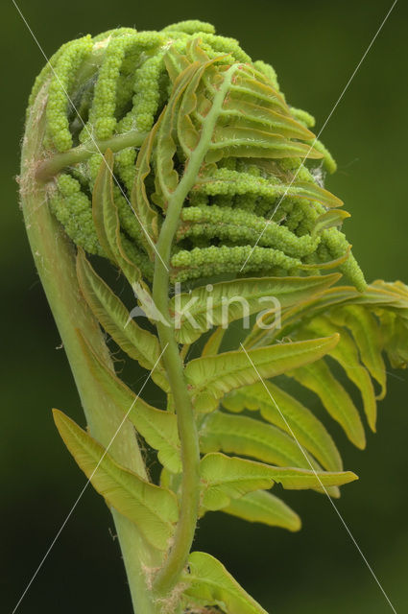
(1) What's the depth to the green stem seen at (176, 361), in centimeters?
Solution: around 16.9 centimeters
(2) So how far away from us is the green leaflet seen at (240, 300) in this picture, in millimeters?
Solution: around 167 millimeters
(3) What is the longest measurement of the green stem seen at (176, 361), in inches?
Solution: around 2.8 inches
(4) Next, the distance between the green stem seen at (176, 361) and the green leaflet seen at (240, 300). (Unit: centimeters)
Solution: around 1.2 centimeters
